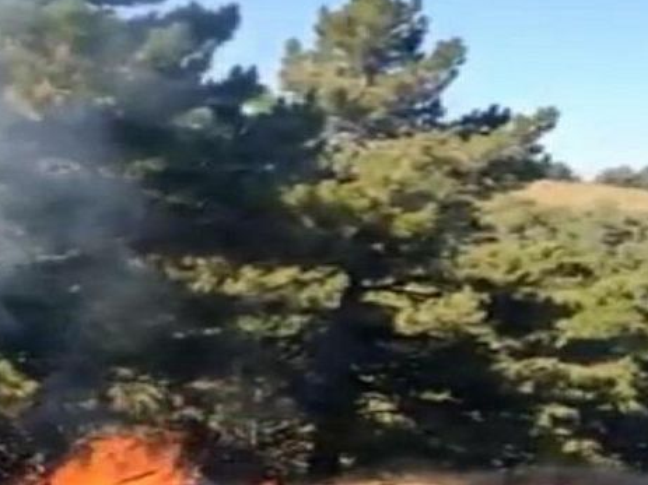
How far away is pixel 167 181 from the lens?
49.4 ft

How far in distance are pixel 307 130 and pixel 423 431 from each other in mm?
6420

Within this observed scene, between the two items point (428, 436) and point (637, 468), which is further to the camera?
point (637, 468)

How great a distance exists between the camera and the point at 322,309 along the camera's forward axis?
19.1 metres

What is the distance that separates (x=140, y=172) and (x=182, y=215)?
94 cm

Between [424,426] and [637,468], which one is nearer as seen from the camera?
[424,426]

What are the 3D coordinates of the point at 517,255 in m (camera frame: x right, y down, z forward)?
(3.05, 0.20, 22.73)

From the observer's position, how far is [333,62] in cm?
2463

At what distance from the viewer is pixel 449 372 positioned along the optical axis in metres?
20.6

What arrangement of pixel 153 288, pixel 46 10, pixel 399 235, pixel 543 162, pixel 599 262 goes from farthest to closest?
pixel 599 262
pixel 543 162
pixel 399 235
pixel 153 288
pixel 46 10

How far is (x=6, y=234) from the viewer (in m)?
13.5

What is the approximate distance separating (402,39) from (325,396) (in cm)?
743

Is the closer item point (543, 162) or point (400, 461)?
point (400, 461)

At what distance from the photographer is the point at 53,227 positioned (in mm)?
14074

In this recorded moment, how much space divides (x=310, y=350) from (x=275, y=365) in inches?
43.8

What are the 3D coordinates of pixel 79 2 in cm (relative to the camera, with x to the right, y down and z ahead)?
(-215, -211, 1244)

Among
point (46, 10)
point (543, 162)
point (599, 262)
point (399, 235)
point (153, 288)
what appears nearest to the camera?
point (46, 10)

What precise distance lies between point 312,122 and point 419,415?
6.44 meters

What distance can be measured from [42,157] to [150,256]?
2488 millimetres

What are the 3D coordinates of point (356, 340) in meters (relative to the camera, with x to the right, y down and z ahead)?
(0.45, 1.38, 20.15)

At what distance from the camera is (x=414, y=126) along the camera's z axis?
2394 centimetres

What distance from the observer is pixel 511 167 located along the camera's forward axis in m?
22.5

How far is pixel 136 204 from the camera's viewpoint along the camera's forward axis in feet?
49.3
